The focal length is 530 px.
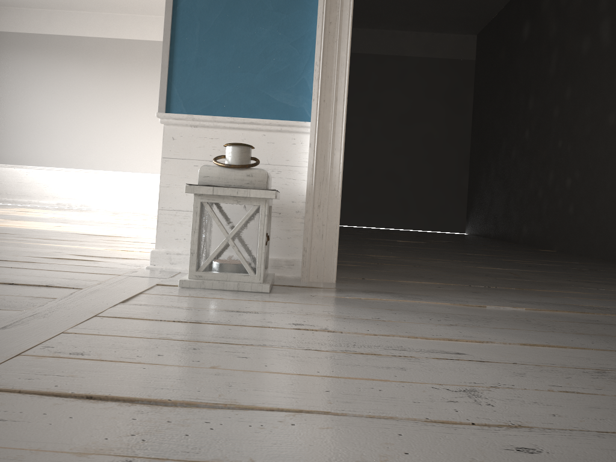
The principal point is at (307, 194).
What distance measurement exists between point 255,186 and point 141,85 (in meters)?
7.00

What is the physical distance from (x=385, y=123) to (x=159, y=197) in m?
6.35

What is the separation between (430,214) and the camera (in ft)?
26.3

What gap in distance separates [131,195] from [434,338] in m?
7.46

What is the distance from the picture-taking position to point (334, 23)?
200cm

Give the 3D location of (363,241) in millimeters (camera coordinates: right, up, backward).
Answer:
(474, -399, -4532)

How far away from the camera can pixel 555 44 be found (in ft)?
17.3

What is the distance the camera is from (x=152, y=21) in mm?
8105

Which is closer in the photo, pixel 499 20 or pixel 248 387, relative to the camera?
pixel 248 387

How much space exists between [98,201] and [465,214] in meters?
5.55

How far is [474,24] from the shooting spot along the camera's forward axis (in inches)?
298

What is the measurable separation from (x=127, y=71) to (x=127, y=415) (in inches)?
319

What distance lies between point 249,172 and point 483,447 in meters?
1.19

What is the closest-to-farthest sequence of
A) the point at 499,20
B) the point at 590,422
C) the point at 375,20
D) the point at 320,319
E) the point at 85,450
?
the point at 85,450
the point at 590,422
the point at 320,319
the point at 499,20
the point at 375,20

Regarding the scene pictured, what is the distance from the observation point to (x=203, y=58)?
2.03 metres

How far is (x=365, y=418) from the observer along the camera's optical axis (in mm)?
728

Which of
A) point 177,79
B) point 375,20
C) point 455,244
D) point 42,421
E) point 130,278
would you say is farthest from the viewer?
point 375,20

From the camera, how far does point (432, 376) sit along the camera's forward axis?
93 centimetres

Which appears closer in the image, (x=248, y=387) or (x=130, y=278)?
(x=248, y=387)

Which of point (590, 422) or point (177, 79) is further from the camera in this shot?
point (177, 79)

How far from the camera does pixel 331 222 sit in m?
1.99

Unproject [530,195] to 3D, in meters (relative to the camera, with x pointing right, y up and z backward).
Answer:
(2.36, -0.01, -5.65)

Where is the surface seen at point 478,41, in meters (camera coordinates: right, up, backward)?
(2.54, 2.27, -7.92)
